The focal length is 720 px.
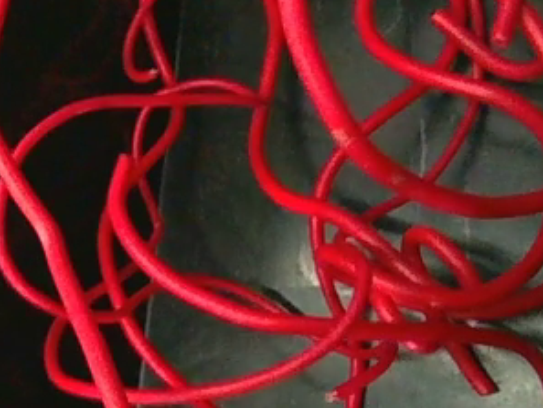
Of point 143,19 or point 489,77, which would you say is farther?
point 143,19

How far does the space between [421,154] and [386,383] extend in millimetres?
45

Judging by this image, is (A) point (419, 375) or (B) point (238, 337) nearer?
(A) point (419, 375)

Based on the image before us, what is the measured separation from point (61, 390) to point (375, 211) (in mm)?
77

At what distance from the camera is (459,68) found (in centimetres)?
14.6

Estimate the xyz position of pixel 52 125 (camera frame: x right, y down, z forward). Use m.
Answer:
(-0.042, -0.015, 0.137)

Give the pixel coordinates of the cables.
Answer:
[377, 257]

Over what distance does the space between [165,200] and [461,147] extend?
0.069 meters

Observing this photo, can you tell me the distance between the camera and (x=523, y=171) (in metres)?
0.137

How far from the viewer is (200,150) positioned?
173 millimetres

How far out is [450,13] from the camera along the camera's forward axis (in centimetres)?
14.3

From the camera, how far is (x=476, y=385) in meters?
0.130

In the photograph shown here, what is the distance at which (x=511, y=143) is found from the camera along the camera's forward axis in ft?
0.457

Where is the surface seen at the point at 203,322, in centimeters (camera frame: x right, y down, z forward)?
(-1.6, 2.7, 16.4)

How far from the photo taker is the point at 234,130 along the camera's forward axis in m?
0.169

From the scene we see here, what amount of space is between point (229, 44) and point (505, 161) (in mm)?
69

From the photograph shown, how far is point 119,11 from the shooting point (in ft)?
0.541
